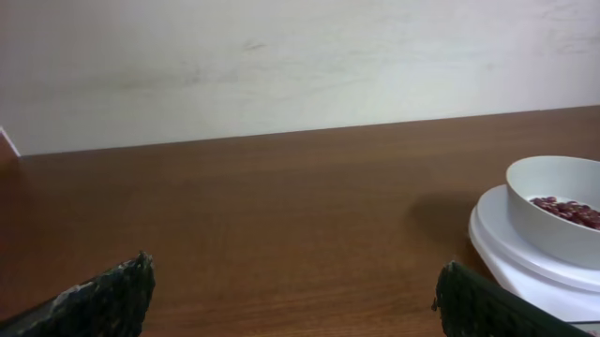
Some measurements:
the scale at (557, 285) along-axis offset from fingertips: 109 millimetres.
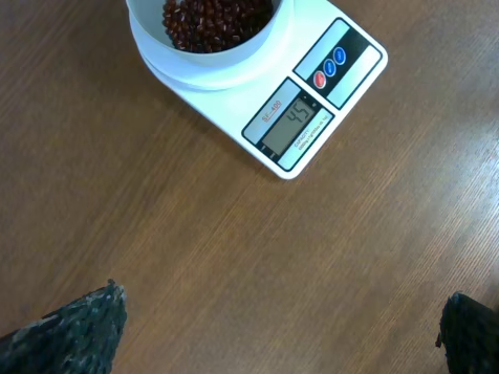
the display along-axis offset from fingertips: 231 millimetres.
